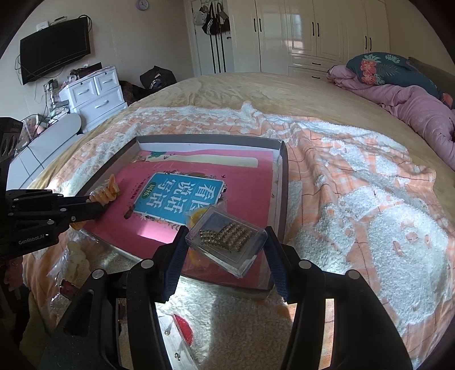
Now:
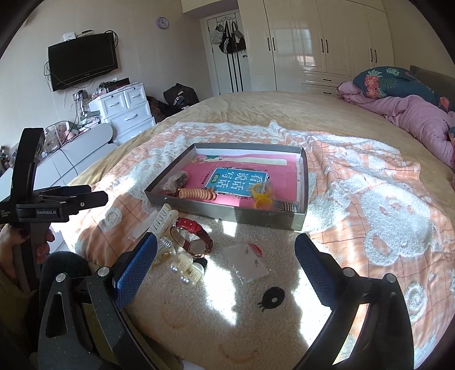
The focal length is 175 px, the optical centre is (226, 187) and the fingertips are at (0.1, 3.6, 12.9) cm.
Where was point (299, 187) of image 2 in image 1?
[272, 209]
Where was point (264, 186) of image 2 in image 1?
[210, 211]
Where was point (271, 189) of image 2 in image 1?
[224, 213]
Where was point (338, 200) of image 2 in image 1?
[336, 242]
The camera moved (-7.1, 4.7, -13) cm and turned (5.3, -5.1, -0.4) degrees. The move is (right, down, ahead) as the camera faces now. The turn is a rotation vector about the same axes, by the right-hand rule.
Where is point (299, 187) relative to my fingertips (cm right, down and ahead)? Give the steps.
In image 1: (272, 209)
Lens distortion: small
With the camera's turn undone = (272, 209) rotated by (-5.3, 5.1, 0.4) degrees = (290, 227)
Disparity in y = 227 − 187 = 40 px
Pixels from centre = 227 − 187 = 40 px
Depth = (focal length × move down − pixels from centre × move ahead) ÷ disparity = (175 × 4.7 − 40 × (-13)) ÷ 40 = (822.5 − (-520)) ÷ 40 = 1342.5 ÷ 40 = 33.6 cm
Right of the camera ≈ 14.9 cm
Down from the camera ≈ 0.1 cm
From the fingertips = (right, down, depth) − fingertips = (14.9, 0.1, 33.6) − (0.1, 3.6, 12.9) = (14.8, -3.5, 20.7) cm
Would the fingertips close on that exact spot? no
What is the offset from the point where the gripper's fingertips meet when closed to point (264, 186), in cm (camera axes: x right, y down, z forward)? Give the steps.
In image 1: (210, 211)
Lens distortion: small
With the camera's turn undone = (210, 211) rotated by (-5.3, 5.1, 0.4) degrees = (225, 228)
Disparity in y = 228 − 186 = 42 px
Pixels from centre = 228 − 187 = 41 px
Depth = (focal length × move down − pixels from centre × move ahead) ÷ disparity = (175 × 4.7 − 41 × (-13)) ÷ 42 = (822.5 − (-533)) ÷ 42 = 1355.5 ÷ 42 = 32.3 cm
Right of the camera = (x − centre x) × depth ÷ focal length = (264 − 226) × 32.3 ÷ 175 = 7.0 cm
Down from the camera = (y − centre y) × depth ÷ focal length = (186 − 187) × 32.3 ÷ 175 = -0.2 cm
From the fingertips = (right, down, depth) − fingertips = (7.0, -0.2, 32.3) − (0.1, 3.6, 12.9) = (6.9, -3.8, 19.4) cm
Would the fingertips close on that exact spot? no
